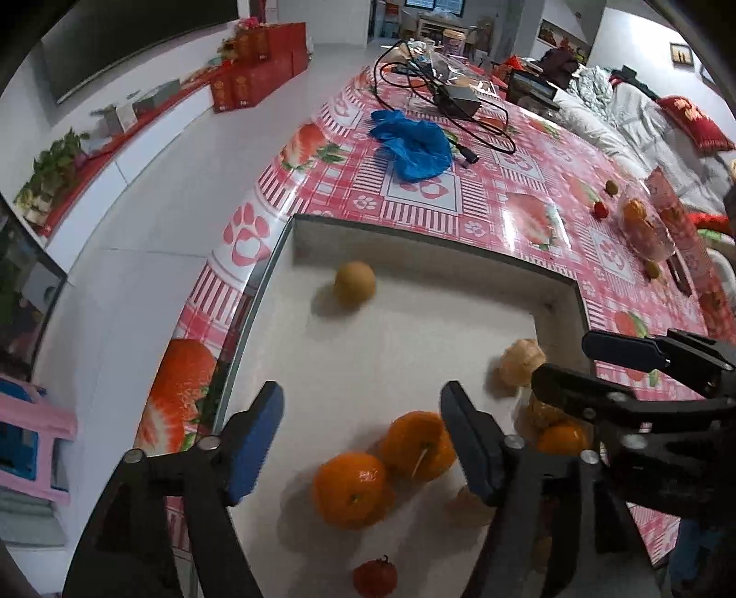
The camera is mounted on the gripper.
camera range to the shallow white tray - 17.0 centimeters
camera range to the blue plastic bag - 26.3 centimeters
camera range to the adapter - 31.2 centimeters
camera range to the yellow-brown round fruit seen at (353, 281) - 16.2 centimeters
camera range to the pale peeled fruit seen at (520, 362) - 14.5 centimeters
width (the yellow-brown round fruit seen at (353, 281)) - 2.8 centimeters
